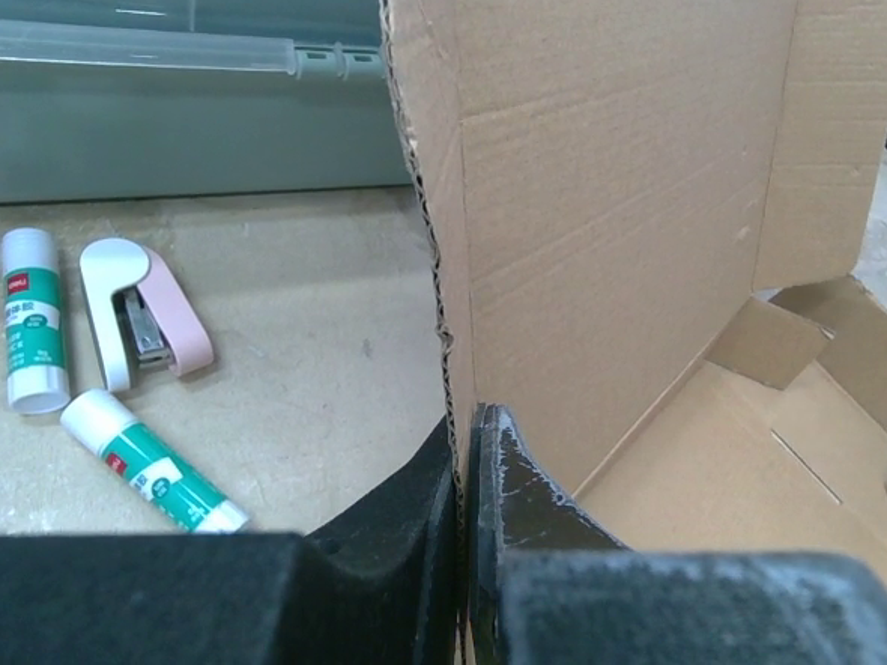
For my depth test, please say which of the pink stapler and the paper box is the farther object.
Answer:
The pink stapler.
length the pink stapler please
Give it in cm.
Answer:
5.8 cm.
